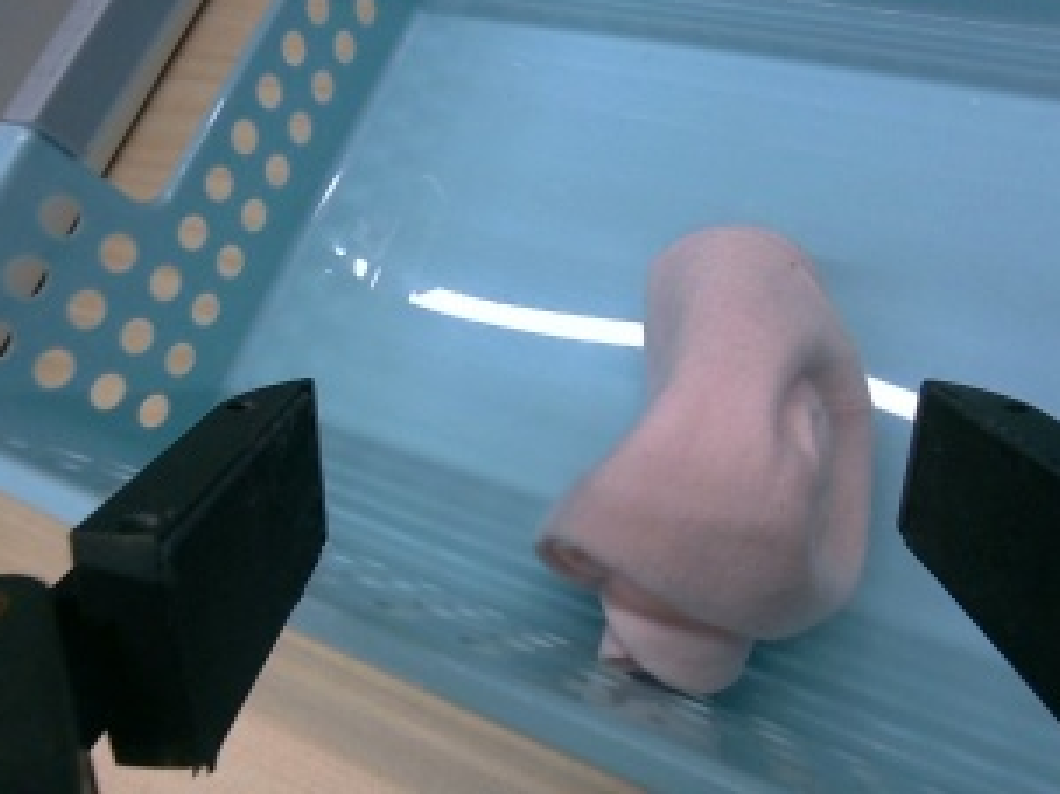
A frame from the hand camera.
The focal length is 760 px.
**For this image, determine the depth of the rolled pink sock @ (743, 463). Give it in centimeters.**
12.7 cm, roughly.

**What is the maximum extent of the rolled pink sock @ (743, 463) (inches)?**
3.4 in, roughly.

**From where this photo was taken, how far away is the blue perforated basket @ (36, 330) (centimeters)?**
It's 16.5 cm away.

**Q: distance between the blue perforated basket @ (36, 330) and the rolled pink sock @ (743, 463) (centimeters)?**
approx 15.1 cm

